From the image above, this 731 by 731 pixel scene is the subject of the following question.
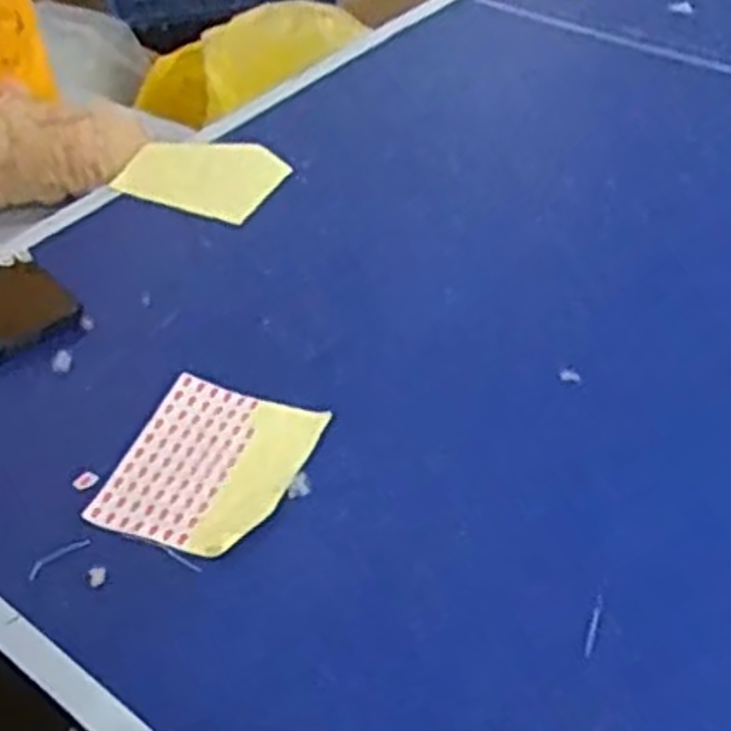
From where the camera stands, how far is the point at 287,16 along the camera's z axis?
4.015ft

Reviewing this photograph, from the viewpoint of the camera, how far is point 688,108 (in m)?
0.810

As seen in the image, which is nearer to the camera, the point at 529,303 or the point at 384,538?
the point at 384,538

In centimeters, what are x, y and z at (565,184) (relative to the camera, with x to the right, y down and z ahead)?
(13.7, -12.3, 72.4)

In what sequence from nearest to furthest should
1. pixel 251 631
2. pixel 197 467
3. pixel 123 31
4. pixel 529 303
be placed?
pixel 251 631
pixel 197 467
pixel 529 303
pixel 123 31

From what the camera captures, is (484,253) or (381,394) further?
(484,253)

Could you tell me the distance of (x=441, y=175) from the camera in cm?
74.9

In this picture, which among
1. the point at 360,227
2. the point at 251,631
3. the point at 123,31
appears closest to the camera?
the point at 251,631

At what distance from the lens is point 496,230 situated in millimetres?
699

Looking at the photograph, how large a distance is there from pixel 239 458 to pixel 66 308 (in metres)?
0.183

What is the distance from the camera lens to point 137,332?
25.75 inches

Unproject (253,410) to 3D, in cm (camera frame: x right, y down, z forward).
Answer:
(-6.8, 2.8, 61.1)

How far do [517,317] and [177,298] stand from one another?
0.226m

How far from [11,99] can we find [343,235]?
310 mm

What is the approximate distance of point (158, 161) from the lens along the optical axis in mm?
809

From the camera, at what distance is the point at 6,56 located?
815mm

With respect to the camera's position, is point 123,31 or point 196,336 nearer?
point 196,336

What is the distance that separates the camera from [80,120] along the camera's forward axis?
2.601 feet

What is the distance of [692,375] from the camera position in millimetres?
609

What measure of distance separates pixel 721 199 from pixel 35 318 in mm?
475

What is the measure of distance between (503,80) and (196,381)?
0.381 metres

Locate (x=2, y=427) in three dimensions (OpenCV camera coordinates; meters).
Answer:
(-0.218, 0.038, 0.602)

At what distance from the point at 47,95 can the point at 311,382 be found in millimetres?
416
